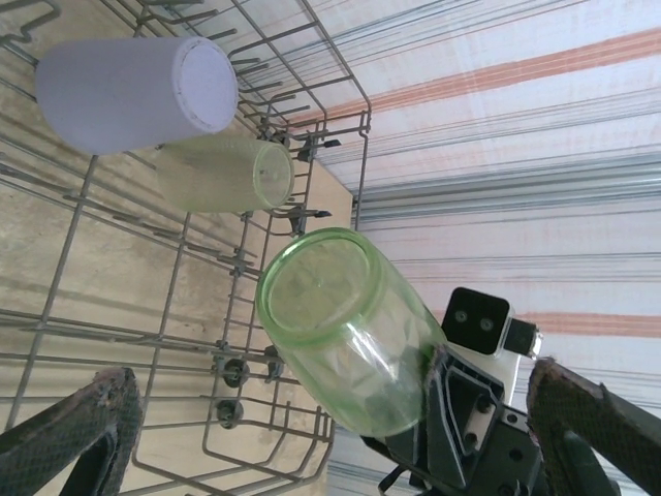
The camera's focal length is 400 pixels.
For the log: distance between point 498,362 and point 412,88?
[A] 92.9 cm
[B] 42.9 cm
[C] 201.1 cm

[B] 42.9 cm

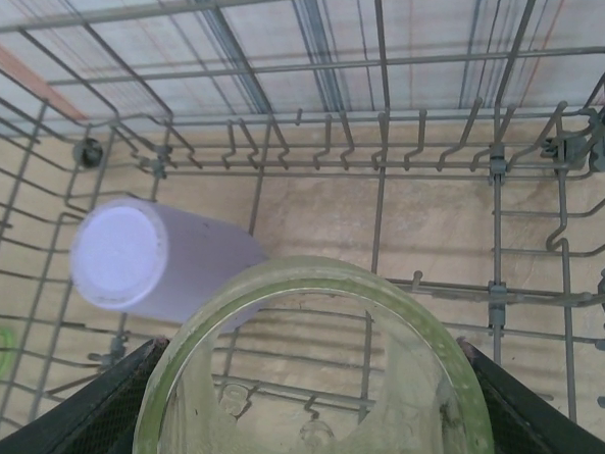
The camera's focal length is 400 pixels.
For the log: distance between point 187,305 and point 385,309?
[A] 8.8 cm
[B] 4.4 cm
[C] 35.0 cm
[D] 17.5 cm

[D] 17.5 cm

